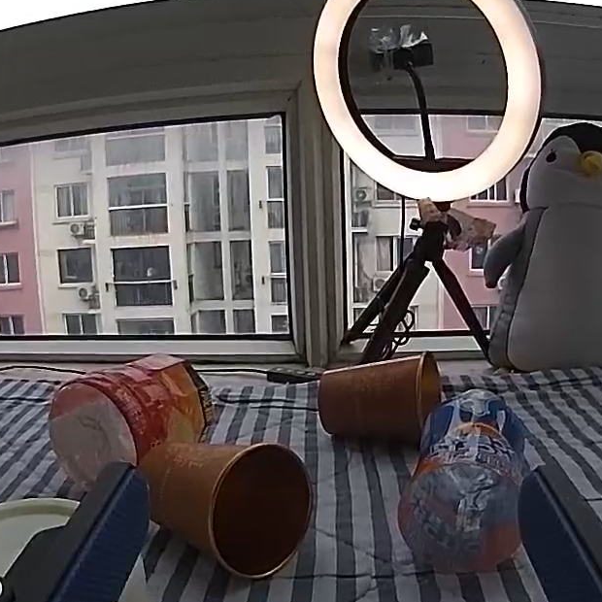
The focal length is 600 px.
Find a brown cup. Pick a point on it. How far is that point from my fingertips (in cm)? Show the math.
Where the fingertips would meet: at (335, 477), depth ~ 12.9 cm
Brown cup: at (384, 398), depth ~ 42.9 cm
Forward = object depth - fingertip depth = 42.9 - 12.9 = 30.0 cm
Right of the fingertips ~ 3.8 cm
Down from the fingertips ~ 2.6 cm
Total distance = sqrt(forward**2 + right**2 + down**2) = sqrt(30.0**2 + 3.8**2 + 2.6**2) = 30.4 cm
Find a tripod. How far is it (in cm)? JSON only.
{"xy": [389, 306], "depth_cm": 60.7}
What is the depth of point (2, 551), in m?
0.148
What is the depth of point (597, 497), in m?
0.339
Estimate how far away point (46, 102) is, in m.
0.659
